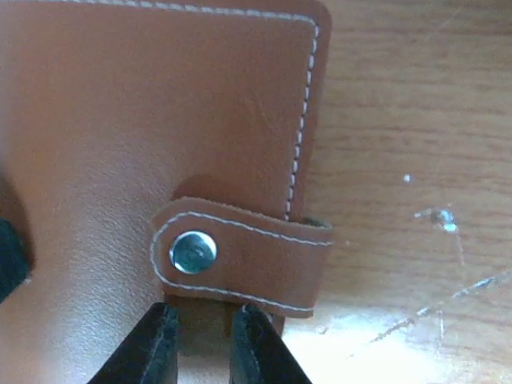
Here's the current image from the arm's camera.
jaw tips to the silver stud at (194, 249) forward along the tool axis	0.7 cm
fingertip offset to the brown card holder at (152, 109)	1.2 cm left, 4.3 cm up, 1.8 cm forward
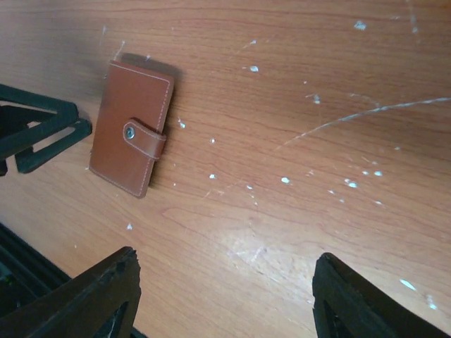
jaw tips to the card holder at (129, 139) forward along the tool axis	14.2 cm
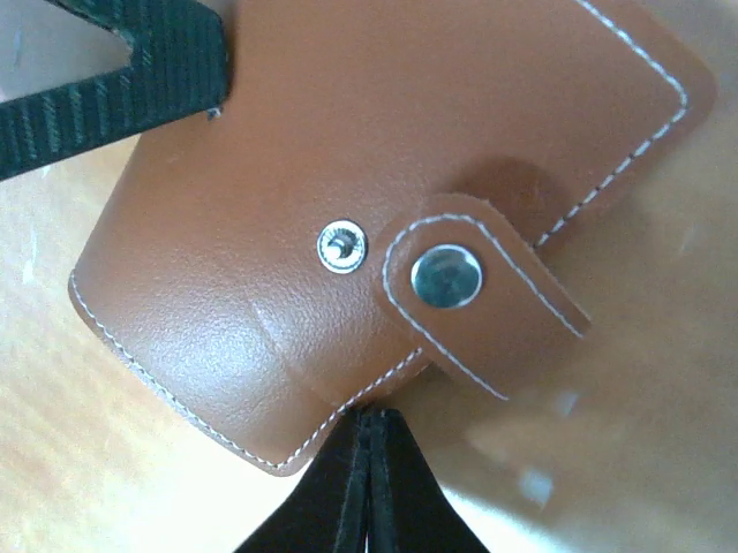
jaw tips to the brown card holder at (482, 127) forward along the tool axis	0.5 cm
